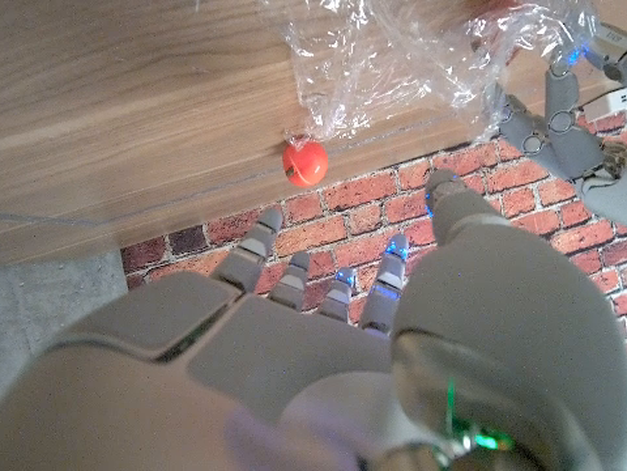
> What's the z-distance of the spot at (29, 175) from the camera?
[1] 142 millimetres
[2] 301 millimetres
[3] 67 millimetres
2
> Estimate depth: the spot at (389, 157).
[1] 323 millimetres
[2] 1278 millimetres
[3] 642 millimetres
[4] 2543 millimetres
3
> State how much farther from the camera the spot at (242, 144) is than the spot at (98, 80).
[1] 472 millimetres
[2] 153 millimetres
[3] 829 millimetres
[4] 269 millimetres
2
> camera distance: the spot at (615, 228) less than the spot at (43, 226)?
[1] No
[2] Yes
1
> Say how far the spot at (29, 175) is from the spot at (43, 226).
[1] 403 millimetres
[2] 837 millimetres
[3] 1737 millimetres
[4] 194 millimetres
4
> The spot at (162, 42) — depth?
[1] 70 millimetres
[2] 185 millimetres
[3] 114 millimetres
2
